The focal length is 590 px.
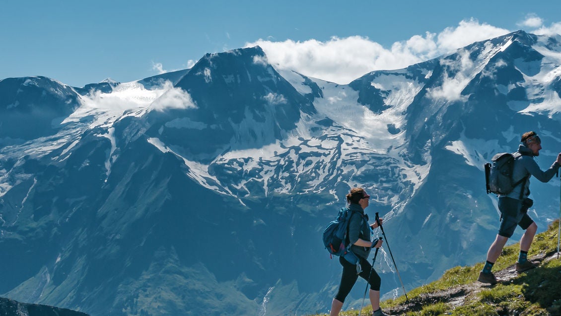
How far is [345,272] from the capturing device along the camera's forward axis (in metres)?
17.6

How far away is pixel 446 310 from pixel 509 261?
5.73 m

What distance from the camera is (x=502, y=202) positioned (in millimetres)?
18519

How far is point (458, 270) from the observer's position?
2431 cm

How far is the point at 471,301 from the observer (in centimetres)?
1814

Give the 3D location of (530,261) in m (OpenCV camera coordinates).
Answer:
(8.81, 3.64, 20.29)

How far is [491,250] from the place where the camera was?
18.9m

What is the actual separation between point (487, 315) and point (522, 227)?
3422mm

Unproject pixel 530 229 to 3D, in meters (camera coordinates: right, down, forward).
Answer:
(8.43, 2.40, 19.41)

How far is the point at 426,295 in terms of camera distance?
19973mm

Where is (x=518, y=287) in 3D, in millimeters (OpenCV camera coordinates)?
(7361, 3993, 17870)

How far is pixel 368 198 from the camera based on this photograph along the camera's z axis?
16.8 metres

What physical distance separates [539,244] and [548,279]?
6.32 m

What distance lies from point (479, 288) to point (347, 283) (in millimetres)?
5257

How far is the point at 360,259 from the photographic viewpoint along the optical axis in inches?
691

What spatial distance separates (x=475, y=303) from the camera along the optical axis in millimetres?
17795
